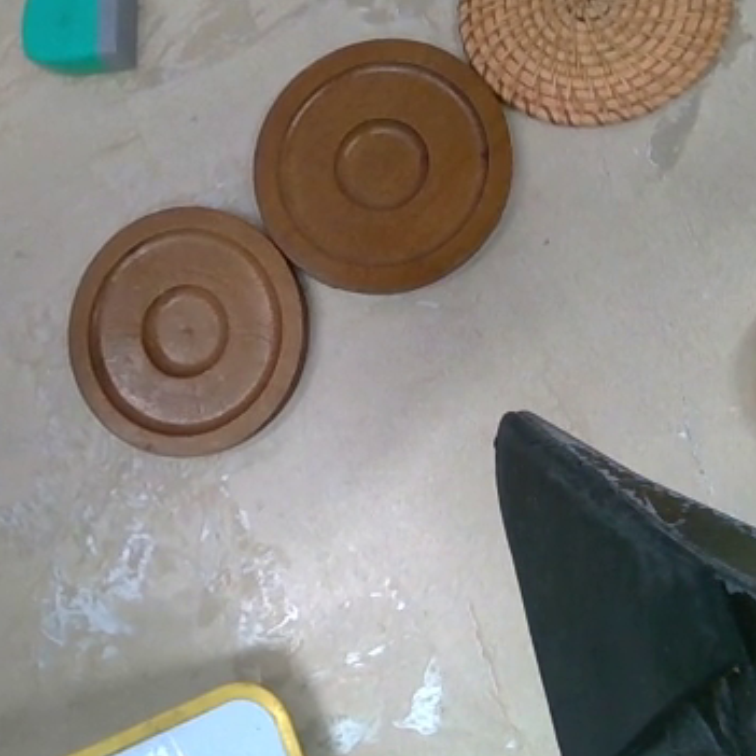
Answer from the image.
**In the picture, do the jaws of the gripper sit to the left or to the right of the small teal block at column 80, row 26?**
right

**is the coaster at column 386, row 149 left of the gripper?**
no

**Measured from the coaster at column 386, row 149, is the small teal block at column 80, row 26 up or down in the camera frame?**
up

